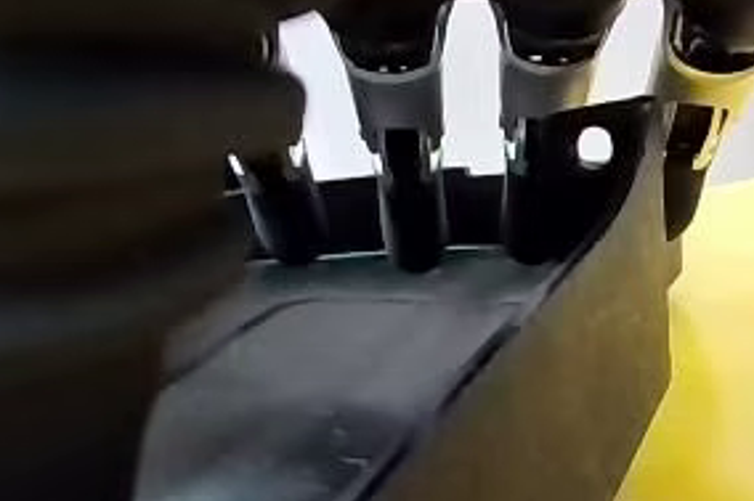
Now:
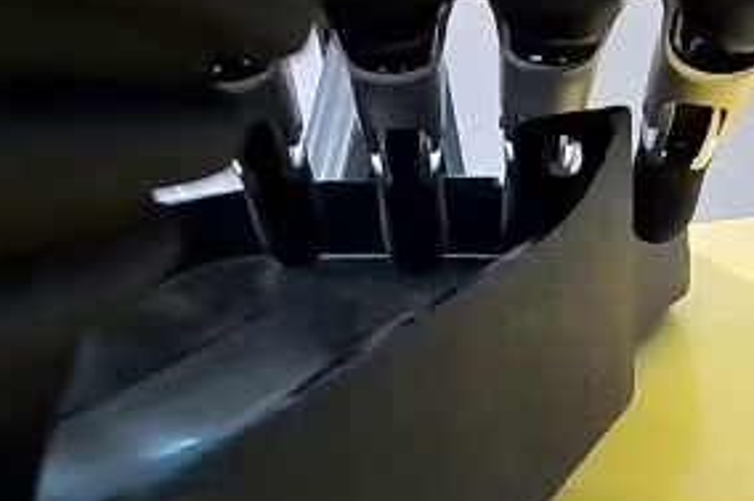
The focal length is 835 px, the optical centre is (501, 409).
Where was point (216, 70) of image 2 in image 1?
on the gripper
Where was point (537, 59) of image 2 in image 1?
on the gripper
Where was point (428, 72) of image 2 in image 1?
on the gripper
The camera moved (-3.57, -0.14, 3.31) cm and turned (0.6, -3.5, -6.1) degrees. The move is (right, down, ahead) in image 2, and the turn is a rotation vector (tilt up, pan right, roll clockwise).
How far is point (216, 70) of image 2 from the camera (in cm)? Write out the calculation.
Match in image 1: it moves with the camera, so can't triangulate
Estimated depth ~ 6.0 cm
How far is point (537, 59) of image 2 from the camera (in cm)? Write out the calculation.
Match in image 1: it moves with the camera, so can't triangulate
Estimated depth ~ 12.4 cm
